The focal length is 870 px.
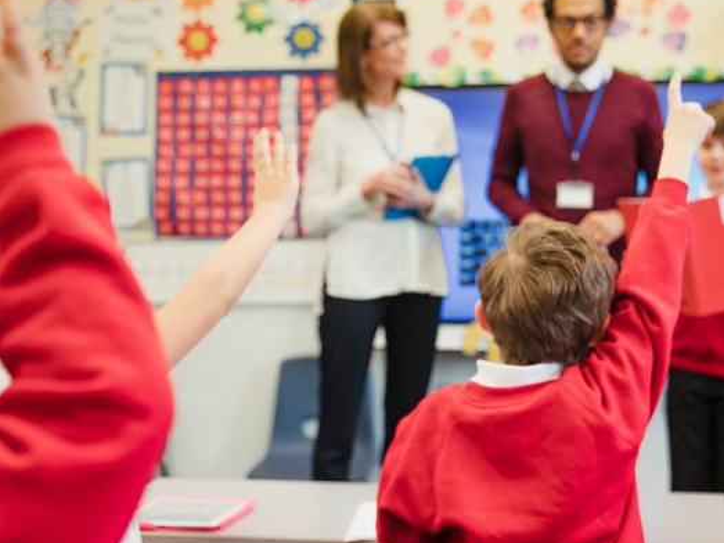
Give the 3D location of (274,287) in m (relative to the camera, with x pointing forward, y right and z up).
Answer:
(3.81, -0.38, -0.07)

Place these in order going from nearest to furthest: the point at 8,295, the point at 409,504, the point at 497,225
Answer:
the point at 8,295, the point at 409,504, the point at 497,225

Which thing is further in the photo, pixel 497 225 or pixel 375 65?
pixel 497 225

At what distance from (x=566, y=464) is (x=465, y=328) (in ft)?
7.50

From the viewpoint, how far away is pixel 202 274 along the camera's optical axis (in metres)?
1.06

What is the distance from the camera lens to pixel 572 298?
1424mm

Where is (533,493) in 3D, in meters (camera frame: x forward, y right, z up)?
(1.31, 0.26, -0.34)

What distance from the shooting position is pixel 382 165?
301 centimetres

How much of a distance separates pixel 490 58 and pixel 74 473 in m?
3.39

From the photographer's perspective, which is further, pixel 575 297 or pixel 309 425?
pixel 309 425

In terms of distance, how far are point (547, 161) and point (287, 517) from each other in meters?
1.61

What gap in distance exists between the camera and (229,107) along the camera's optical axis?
385 centimetres

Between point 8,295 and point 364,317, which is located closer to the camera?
point 8,295

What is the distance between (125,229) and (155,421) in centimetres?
359

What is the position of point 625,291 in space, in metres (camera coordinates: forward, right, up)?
(1.45, 0.44, -0.03)

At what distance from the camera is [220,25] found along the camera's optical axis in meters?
3.89

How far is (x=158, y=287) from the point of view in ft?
12.8

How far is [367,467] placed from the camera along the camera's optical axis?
141 inches

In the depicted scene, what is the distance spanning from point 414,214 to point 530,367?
1.56m

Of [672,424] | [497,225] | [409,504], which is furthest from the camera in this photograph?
[497,225]

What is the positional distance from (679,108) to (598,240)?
3.75 ft

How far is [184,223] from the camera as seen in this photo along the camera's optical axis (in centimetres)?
390

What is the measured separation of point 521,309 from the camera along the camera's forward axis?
1.44 meters
